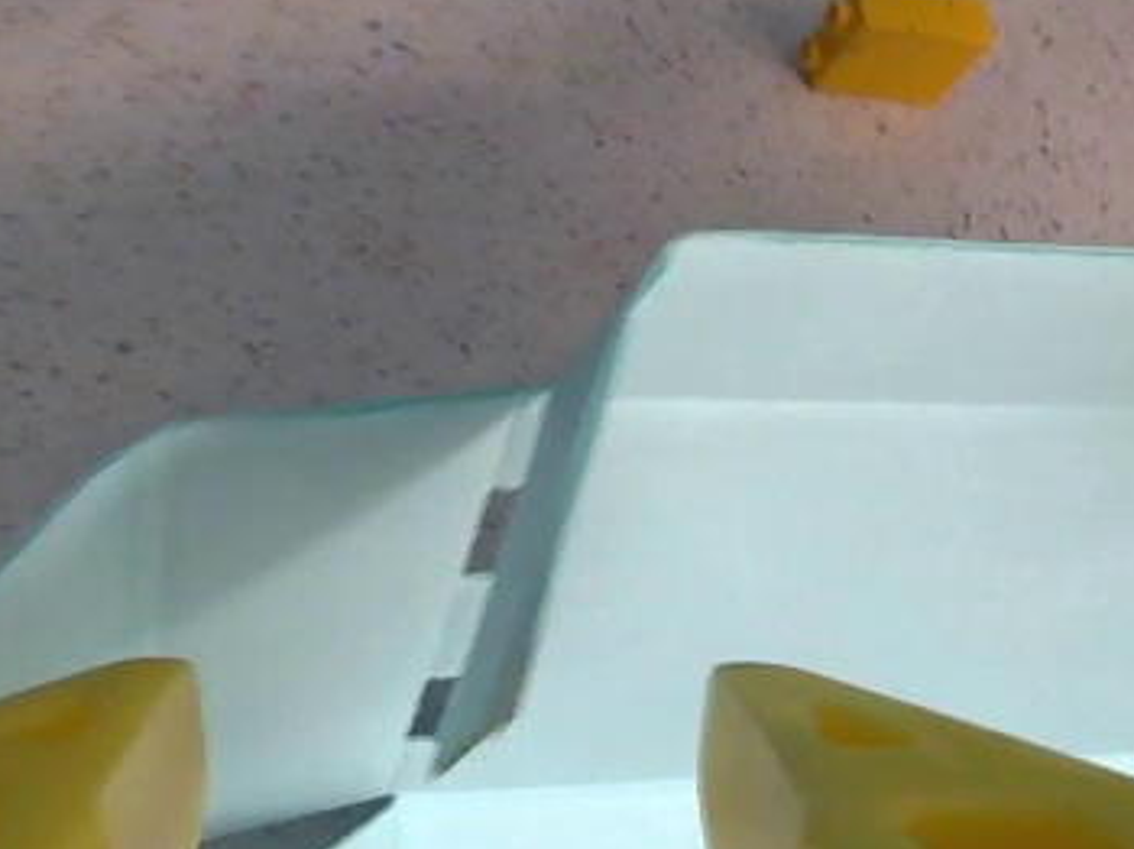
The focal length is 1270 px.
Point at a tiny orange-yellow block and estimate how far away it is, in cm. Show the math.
Pixel: (895, 40)
Opposite edges: (814, 32), (987, 53)
Apparent size = sqrt((987 - 814)**2 + (53 - 32)**2) = 174 px
True size ~ 4.6 cm
Distance = focal length * true size / apparent size = 1270 * 4.6 / 174 = 33.6 cm
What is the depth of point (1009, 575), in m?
0.18
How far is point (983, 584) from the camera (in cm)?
18.5
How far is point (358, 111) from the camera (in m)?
0.32
